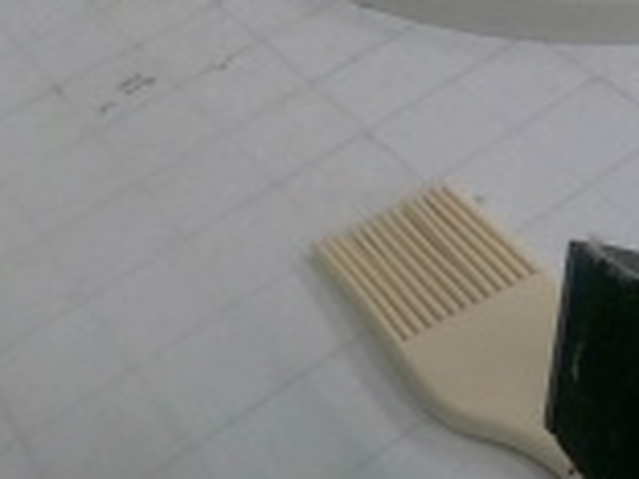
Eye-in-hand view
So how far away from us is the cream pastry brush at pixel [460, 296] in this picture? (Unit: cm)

16.3 cm.

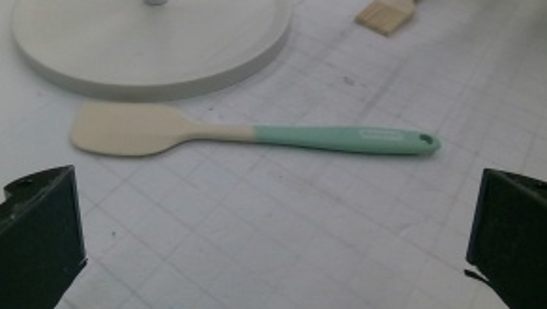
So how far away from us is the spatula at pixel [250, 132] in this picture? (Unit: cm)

22.9 cm.

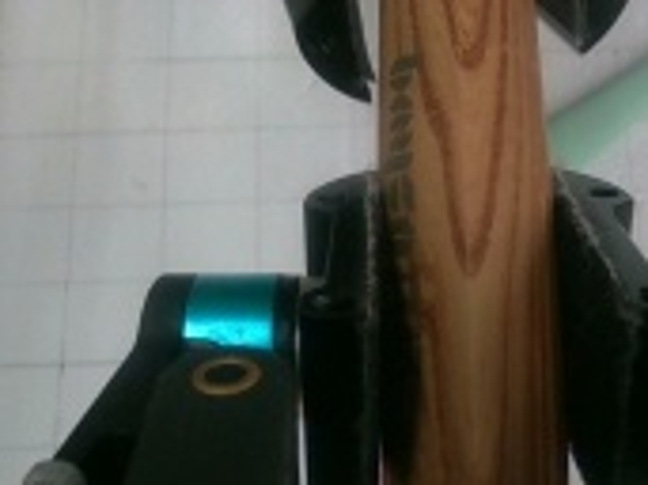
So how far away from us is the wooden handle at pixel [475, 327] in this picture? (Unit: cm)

7.3 cm.

